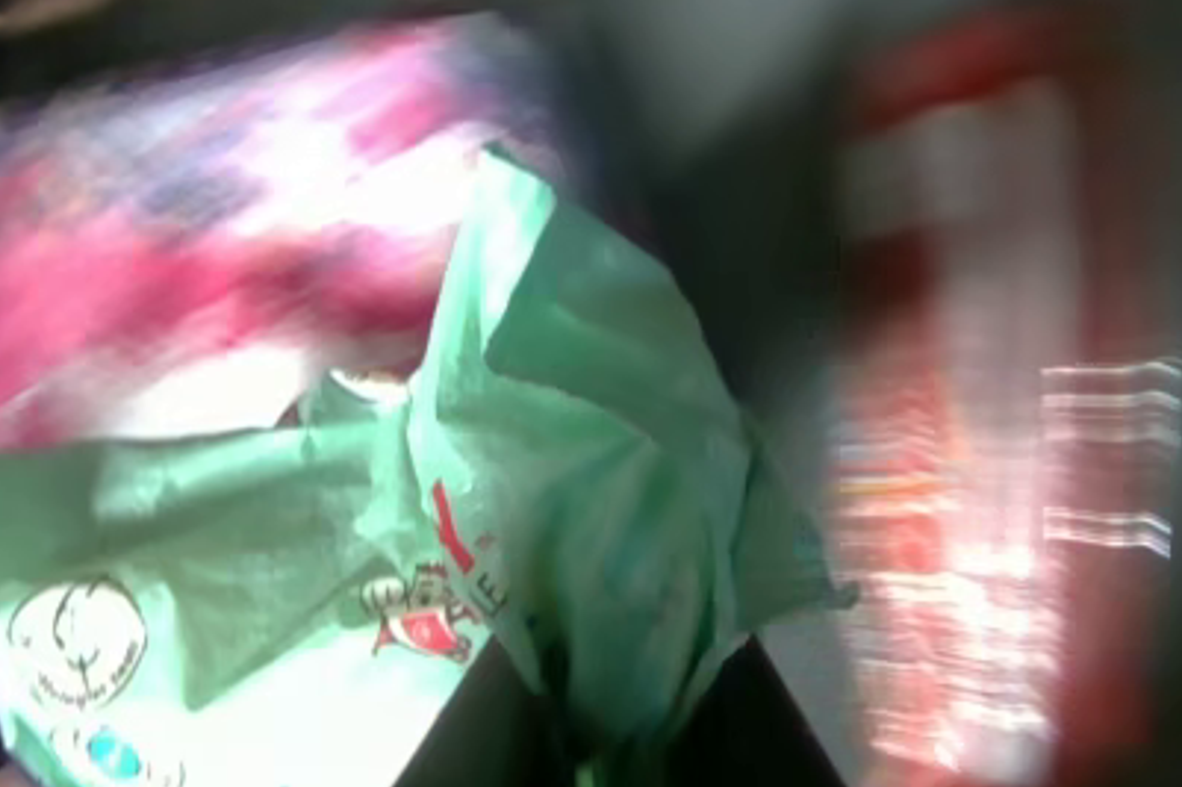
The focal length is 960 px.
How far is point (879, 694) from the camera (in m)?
0.230
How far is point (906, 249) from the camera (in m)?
0.210
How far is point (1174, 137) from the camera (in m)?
0.206
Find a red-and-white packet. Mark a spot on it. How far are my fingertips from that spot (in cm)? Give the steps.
Where the fingertips would meet: pixel (601, 671), depth ≈ 9.5 cm
Red-and-white packet: pixel (1006, 417), depth ≈ 21.7 cm
Ahead = object depth - fingertip depth = 21.7 - 9.5 = 12.2 cm
Right of the fingertips ≈ 9.1 cm
Down from the fingertips ≈ -1.5 cm
Total distance = √(ahead² + right² + down²) = √(12.2² + 9.1² + (-1.5)²) = 15.3 cm
